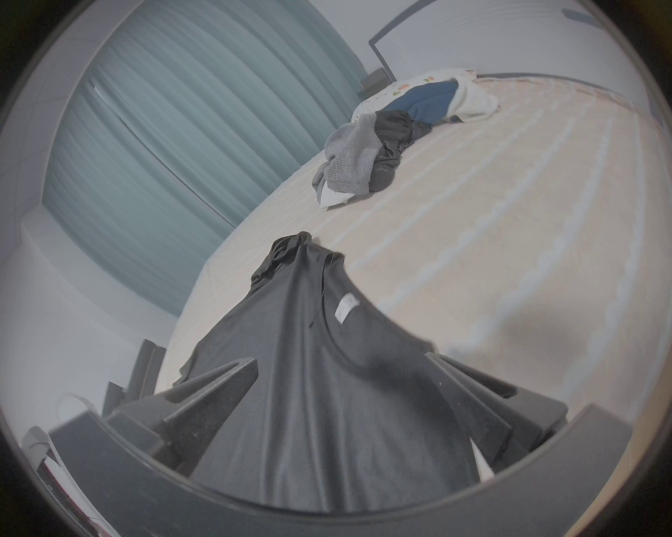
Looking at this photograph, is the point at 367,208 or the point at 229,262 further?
the point at 229,262

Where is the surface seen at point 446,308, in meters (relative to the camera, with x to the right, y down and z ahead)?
(0.097, 0.035, 0.141)

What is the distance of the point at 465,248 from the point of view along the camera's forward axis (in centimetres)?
16.0

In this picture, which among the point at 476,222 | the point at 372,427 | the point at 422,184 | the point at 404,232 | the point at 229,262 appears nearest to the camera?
the point at 372,427

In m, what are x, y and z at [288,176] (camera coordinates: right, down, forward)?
(-0.384, -0.752, 1.358)

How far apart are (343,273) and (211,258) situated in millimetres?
1356

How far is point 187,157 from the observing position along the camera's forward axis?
102.9cm

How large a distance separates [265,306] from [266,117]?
1.458 m

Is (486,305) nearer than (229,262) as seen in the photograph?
Yes

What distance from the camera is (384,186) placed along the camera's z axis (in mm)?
316

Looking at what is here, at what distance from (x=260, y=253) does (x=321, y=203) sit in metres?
0.241

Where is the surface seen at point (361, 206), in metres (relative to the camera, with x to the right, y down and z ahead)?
(0.048, -0.114, 0.324)

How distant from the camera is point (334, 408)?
0.143m

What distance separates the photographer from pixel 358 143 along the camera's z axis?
0.294m

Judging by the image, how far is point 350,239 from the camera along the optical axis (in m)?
0.284

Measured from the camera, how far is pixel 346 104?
116.3cm

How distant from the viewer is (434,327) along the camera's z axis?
0.457 ft

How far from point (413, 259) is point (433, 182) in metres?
0.149

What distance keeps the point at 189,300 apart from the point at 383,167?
123.7cm

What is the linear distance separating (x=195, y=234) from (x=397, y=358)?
1.912 meters

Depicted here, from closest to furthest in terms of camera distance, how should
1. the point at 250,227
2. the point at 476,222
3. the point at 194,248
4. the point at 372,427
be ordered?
the point at 372,427
the point at 476,222
the point at 250,227
the point at 194,248

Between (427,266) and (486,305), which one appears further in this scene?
(427,266)

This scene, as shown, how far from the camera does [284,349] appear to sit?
8.77 inches
